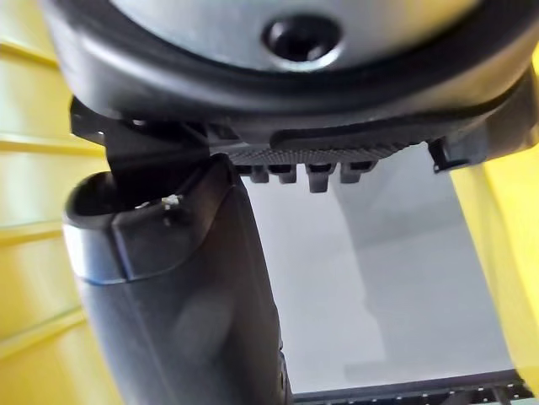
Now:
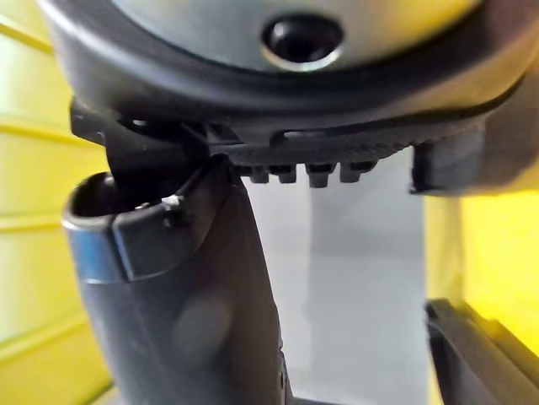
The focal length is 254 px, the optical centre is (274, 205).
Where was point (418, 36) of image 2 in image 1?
on the gripper
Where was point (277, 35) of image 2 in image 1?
on the gripper
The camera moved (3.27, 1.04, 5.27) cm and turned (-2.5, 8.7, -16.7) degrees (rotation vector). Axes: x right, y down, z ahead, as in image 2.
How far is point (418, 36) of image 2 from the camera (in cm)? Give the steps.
Match in image 1: it moves with the camera, so can't triangulate
Estimated depth ≈ 4.6 cm
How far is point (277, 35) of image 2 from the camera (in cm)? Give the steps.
Match in image 1: it moves with the camera, so can't triangulate
Estimated depth ≈ 4.6 cm
